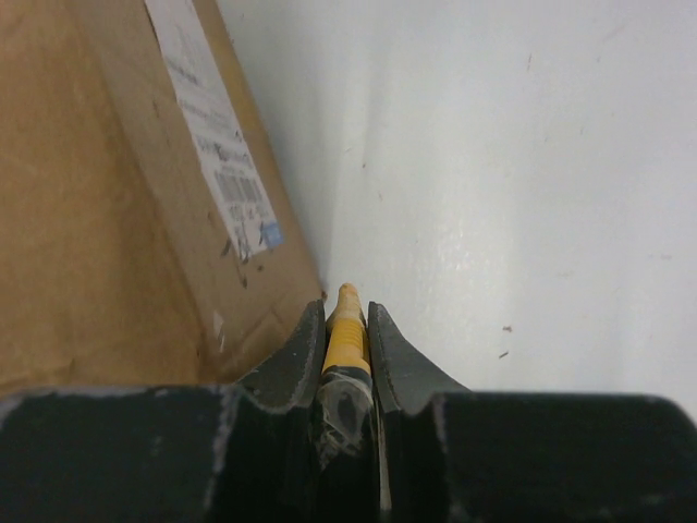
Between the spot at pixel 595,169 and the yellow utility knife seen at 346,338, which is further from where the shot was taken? The spot at pixel 595,169.
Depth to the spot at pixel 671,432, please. 32 mm.
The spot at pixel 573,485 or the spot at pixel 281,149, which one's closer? The spot at pixel 573,485.
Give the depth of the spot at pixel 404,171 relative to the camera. 259 mm.
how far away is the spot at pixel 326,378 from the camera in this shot 86 mm.
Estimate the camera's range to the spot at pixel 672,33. 245 mm.
